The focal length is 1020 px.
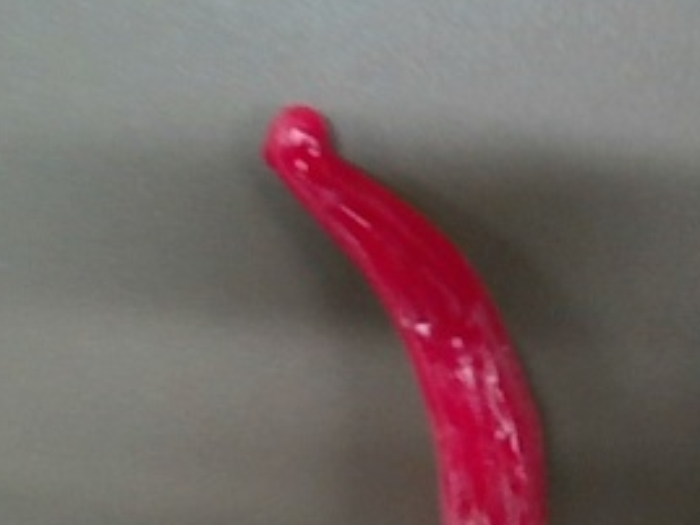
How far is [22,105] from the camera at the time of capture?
0.614 feet

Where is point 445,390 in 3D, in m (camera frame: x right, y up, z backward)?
(0.017, -0.023, -0.178)

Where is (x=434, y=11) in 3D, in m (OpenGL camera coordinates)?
(0.015, 0.043, -0.178)

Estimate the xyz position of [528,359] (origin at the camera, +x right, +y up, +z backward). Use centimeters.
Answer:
(3.4, -1.8, -18.9)

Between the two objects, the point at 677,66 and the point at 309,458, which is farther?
the point at 309,458

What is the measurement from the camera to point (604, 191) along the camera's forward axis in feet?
0.597

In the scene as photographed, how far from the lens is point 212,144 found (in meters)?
0.186

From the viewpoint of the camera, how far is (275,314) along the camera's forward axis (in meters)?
0.191

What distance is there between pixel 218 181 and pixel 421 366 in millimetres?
49

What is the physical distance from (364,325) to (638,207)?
0.055m

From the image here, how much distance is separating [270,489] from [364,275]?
47mm

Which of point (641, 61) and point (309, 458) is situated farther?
point (309, 458)

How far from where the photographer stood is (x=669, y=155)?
18.0 centimetres

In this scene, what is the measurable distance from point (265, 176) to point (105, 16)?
1.48 inches

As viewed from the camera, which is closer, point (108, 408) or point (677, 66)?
point (677, 66)

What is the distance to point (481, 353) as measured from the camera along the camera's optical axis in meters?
0.176

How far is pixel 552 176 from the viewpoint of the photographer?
0.182m

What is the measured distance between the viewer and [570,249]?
18.5 cm

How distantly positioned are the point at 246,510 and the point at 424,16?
0.100m

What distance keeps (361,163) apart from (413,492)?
0.065m

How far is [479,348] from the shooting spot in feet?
0.578
